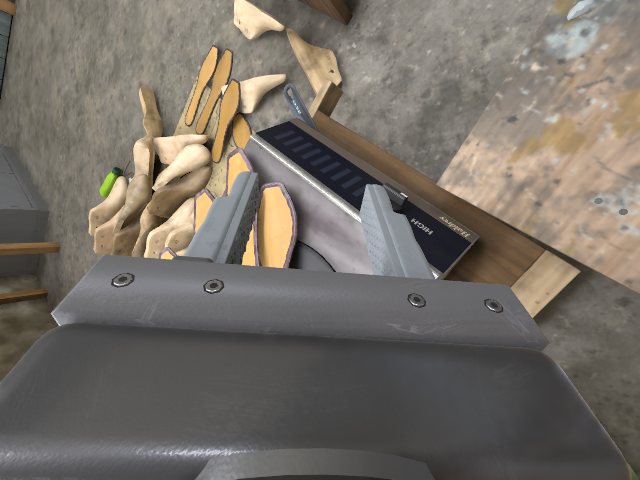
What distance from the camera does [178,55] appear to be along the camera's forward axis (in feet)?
3.24

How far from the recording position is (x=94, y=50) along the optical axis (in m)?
1.29

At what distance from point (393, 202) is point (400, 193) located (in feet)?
0.05

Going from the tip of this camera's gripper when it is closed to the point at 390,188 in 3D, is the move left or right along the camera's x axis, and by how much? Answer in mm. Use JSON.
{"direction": "right", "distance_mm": 91}

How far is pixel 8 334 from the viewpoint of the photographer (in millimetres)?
1418

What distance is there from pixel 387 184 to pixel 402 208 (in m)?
0.04

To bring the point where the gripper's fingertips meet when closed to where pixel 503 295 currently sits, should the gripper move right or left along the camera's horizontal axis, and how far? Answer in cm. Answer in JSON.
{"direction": "right", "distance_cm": 5.5}

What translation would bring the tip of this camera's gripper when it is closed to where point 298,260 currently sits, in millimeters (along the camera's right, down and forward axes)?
(-24, 53, 237)

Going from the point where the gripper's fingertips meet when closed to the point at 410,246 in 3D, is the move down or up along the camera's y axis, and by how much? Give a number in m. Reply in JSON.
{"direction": "down", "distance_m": 0.028}

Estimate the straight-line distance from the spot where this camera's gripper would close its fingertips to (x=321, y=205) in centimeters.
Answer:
21.8

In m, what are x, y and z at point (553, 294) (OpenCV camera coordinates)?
(0.276, 0.065, 0.348)

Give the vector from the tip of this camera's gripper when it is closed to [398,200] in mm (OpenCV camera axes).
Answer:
(100, -23, 196)

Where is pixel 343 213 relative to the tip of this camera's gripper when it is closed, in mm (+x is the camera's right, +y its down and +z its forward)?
(34, -8, 202)

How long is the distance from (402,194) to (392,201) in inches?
0.65

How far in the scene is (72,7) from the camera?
4.563 feet

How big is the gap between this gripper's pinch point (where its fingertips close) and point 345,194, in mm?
221

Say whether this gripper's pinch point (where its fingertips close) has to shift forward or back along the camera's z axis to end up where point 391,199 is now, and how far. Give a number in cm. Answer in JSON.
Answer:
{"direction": "forward", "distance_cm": 20.3}

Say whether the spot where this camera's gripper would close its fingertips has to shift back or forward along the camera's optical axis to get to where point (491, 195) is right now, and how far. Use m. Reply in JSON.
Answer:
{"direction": "forward", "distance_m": 0.155}

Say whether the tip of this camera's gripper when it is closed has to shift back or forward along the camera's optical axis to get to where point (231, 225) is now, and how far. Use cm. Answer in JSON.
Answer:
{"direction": "back", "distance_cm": 4.9}

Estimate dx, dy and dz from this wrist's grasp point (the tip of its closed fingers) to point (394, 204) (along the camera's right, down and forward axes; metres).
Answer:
(0.097, -0.019, 0.200)
